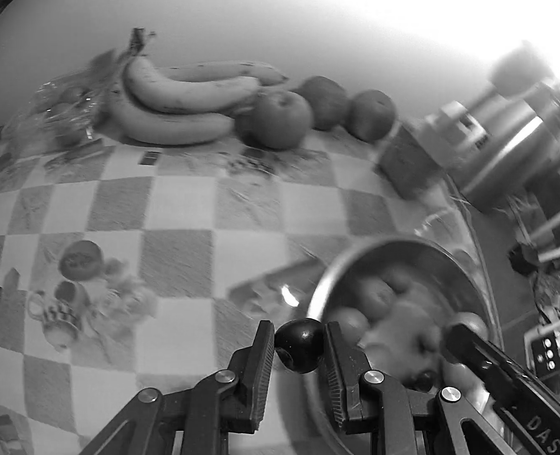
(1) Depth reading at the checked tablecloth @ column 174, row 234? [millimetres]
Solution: 218 millimeters
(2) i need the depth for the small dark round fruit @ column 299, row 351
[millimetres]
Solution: 109 millimeters
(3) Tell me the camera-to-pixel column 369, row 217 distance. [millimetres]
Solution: 279 millimeters
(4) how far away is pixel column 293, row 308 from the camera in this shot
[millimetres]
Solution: 209 millimeters
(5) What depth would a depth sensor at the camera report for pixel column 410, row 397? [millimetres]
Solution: 60 millimeters
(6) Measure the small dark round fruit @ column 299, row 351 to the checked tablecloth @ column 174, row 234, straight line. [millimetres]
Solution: 159 millimeters
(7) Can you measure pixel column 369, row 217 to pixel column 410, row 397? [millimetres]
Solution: 236 millimeters
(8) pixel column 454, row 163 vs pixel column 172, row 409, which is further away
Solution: Pixel column 454, row 163
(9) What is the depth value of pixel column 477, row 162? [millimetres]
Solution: 333 millimeters
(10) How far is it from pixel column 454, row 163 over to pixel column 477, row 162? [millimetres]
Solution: 150 millimeters
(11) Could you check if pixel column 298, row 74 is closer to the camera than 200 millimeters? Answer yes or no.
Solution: No
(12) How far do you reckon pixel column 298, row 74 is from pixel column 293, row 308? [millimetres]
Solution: 333 millimeters
